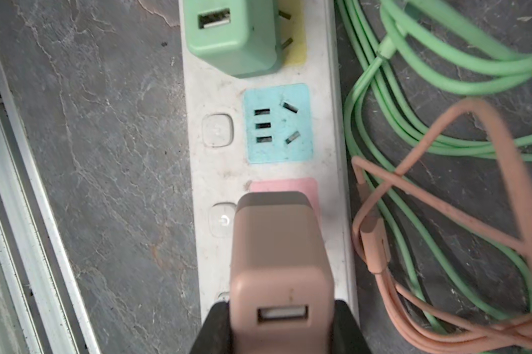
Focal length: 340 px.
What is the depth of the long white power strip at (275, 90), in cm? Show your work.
Real size ≈ 7.8 cm
Endpoints: (186, 98), (339, 86)
Size in the image = √((339 − 186)² + (98 − 86)²) = 153 px
Distance from the camera = focal length × real size / size in the image = 340 × 7.8 / 153 = 17.3 cm
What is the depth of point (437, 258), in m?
0.17
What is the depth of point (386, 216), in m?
0.18
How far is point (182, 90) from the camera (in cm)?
20.8
